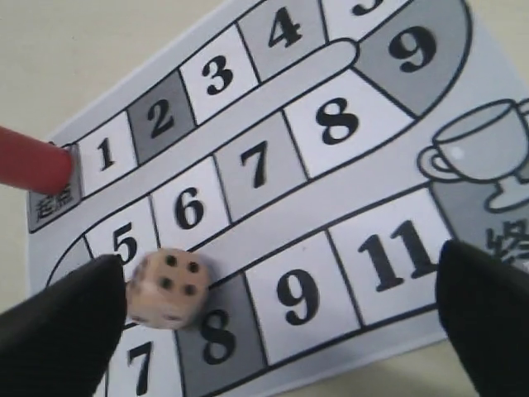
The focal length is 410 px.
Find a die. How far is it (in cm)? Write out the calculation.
Pixel: (168, 285)
Edges: (160, 328), (173, 249)
Size in the image = √((173 - 160)² + (328 - 249)²) = 80 px
Physical size ≈ 3.6 cm
Distance from the camera = focal length × physical size / size in the image = 410 × 3.6 / 80 = 18.4 cm
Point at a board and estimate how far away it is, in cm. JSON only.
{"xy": [306, 144], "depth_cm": 20.2}
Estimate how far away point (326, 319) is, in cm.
17.4
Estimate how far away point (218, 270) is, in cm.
20.6
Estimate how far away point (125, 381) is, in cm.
21.5
